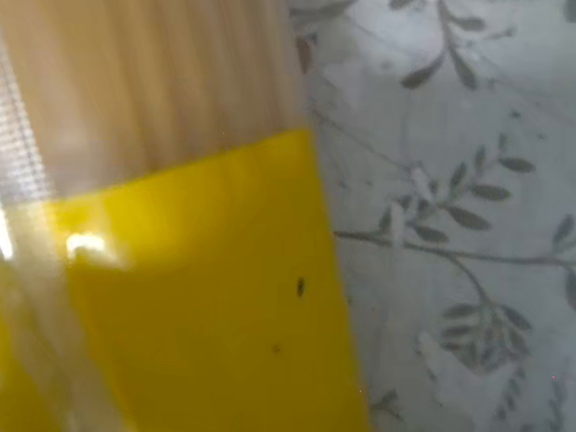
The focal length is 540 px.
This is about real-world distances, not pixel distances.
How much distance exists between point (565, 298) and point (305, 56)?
63 millimetres

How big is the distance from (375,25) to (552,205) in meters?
0.04

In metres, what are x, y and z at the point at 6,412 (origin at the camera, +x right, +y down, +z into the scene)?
(-0.036, 0.023, 0.071)

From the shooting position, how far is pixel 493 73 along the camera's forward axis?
0.314ft

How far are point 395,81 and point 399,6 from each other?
12 mm

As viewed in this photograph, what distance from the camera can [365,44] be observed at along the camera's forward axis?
96 mm

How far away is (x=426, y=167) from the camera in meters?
0.10

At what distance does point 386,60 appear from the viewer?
96 mm

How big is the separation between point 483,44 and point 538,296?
44 mm

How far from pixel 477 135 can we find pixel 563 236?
0.077 ft

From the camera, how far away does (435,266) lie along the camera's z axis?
103mm

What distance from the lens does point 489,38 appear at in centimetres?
9.5

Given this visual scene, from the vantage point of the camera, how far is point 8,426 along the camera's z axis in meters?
0.07

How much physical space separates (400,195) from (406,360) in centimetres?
3.0

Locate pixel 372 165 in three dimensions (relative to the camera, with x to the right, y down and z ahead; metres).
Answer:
(0.015, -0.009, 0.100)

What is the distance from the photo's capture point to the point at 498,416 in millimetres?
109

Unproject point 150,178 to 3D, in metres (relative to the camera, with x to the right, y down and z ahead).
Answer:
(-0.017, -0.005, 0.066)

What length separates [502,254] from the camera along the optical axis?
10.2cm
